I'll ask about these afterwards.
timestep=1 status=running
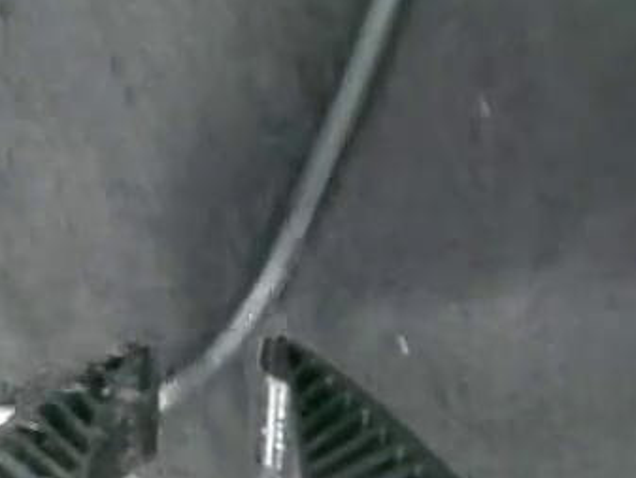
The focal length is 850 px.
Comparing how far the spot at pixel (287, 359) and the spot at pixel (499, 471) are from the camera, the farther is the spot at pixel (499, 471).
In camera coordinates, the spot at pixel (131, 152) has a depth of 11.7 cm.
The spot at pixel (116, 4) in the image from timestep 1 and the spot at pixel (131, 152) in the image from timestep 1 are 2.0 cm apart.
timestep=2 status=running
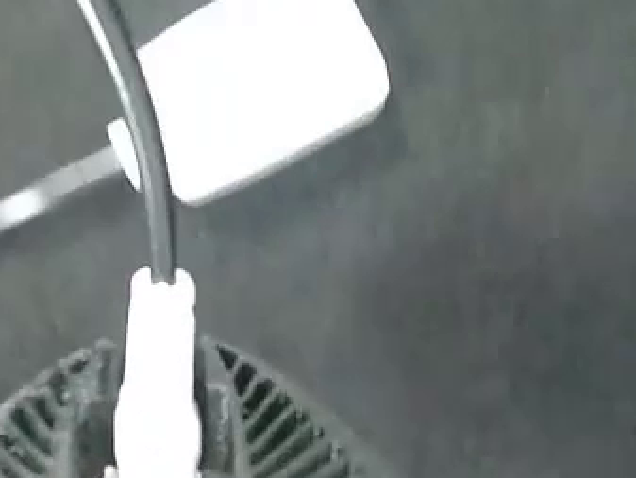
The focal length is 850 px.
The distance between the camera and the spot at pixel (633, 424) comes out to 19.0 cm.
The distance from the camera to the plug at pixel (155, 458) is 11.3 cm.
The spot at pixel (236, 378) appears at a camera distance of 12.1 cm.
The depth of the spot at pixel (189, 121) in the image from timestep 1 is 11.6 cm.
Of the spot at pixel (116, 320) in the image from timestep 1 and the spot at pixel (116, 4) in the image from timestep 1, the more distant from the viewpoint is the spot at pixel (116, 320) in the image from timestep 1.
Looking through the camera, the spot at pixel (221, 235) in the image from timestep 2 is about 19.1 cm away.
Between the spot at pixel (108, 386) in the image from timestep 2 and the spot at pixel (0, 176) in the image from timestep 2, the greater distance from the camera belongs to the spot at pixel (0, 176) in the image from timestep 2.
